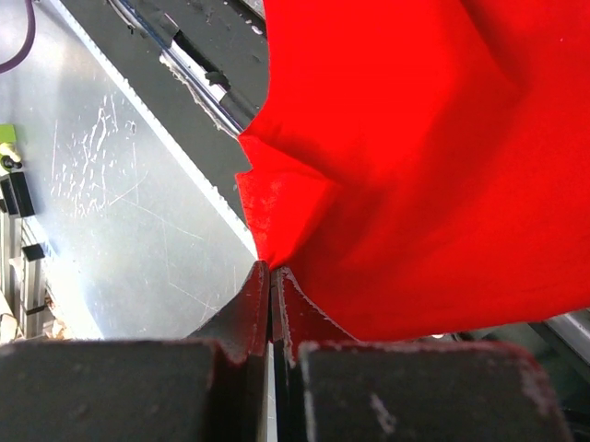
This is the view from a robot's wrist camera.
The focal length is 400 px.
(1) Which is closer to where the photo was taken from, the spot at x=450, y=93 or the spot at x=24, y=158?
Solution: spot at x=450, y=93
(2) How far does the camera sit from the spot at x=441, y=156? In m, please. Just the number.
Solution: 0.172
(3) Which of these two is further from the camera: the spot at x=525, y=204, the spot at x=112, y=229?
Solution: spot at x=112, y=229
